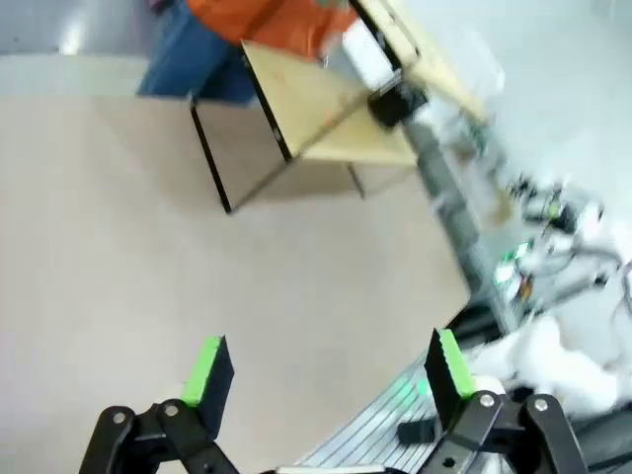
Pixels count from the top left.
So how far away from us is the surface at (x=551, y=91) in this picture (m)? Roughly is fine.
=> 2.86 m.
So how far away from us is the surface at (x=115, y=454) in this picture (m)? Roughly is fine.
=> 0.07 m.
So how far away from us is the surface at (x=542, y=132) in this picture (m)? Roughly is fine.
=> 3.04 m.
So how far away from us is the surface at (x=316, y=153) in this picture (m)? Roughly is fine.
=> 0.48 m.
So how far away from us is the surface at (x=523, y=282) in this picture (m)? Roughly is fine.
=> 2.03 m.
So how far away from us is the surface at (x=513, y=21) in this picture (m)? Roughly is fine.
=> 2.50 m.
